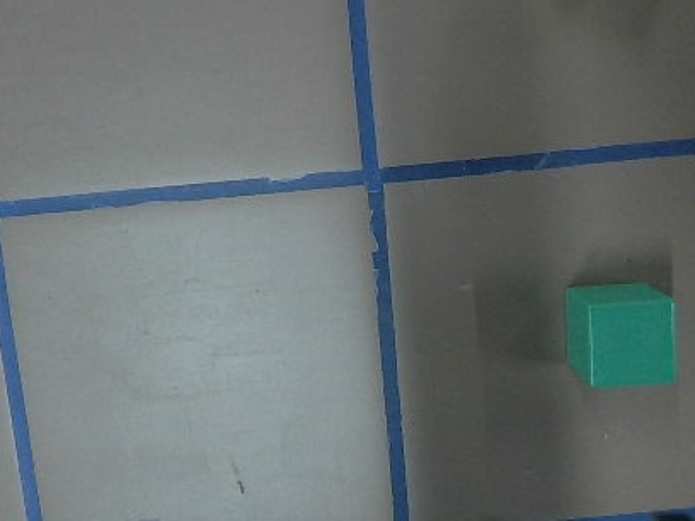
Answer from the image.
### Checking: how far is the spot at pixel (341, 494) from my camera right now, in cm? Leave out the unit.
51.8

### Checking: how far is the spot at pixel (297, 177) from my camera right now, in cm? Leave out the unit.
48.3

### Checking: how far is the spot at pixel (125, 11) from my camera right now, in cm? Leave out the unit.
46.5

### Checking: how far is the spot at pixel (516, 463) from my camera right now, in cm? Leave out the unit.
51.4

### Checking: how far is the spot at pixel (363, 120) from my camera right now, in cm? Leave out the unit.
47.7

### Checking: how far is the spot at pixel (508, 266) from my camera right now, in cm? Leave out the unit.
49.2

